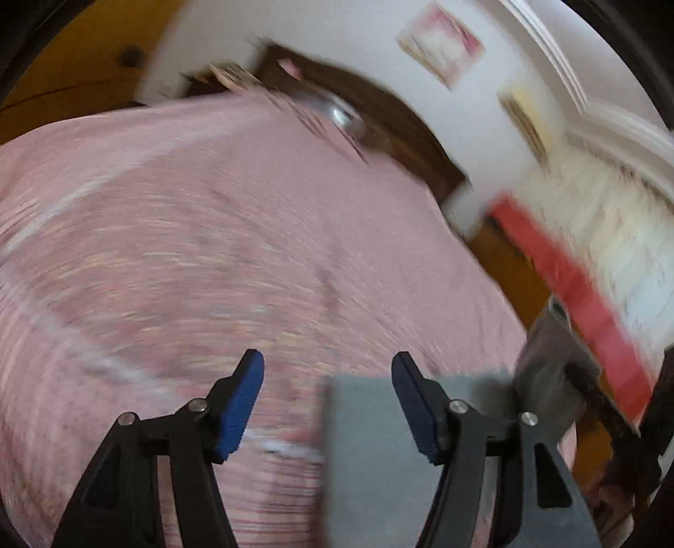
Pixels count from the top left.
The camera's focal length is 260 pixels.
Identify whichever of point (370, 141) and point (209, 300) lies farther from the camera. Point (370, 141)
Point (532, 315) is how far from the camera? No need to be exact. 145 cm
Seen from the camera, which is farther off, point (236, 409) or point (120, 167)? Point (120, 167)
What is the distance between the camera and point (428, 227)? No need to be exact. 88 cm
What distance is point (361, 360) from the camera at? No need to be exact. 18 cm
